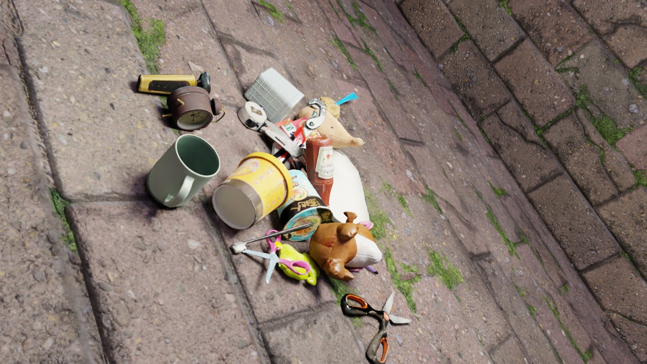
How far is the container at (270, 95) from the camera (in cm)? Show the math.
Edges: (254, 80), (290, 112)
True span across the line of sight ~ 11.8 cm
Span in pixels = sqrt((290 - 254)**2 + (112 - 80)**2) = 48 px
Focal length ~ 460 px
Distance = focal length * true span / span in pixels = 460 * 11.8 / 48 = 113.1 cm
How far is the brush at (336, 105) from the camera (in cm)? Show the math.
Edges: (332, 115), (354, 93)
True span across the line of sight ~ 9.9 cm
Span in pixels = sqrt((354 - 332)**2 + (115 - 93)**2) = 31 px
Distance = focal length * true span / span in pixels = 460 * 9.9 / 31 = 146.9 cm
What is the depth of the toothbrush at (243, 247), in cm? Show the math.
Edges: (231, 249), (314, 222)
True span across the line of sight ~ 16.2 cm
Span in pixels = sqrt((314 - 231)**2 + (249 - 222)**2) = 87 px
Distance = focal length * true span / span in pixels = 460 * 16.2 / 87 = 85.7 cm
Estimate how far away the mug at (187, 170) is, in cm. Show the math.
Edges: (209, 143), (154, 199)
True span across the line of sight ~ 12.8 cm
Span in pixels = sqrt((209 - 154)**2 + (199 - 143)**2) = 78 px
Distance = focal length * true span / span in pixels = 460 * 12.8 / 78 = 75.5 cm
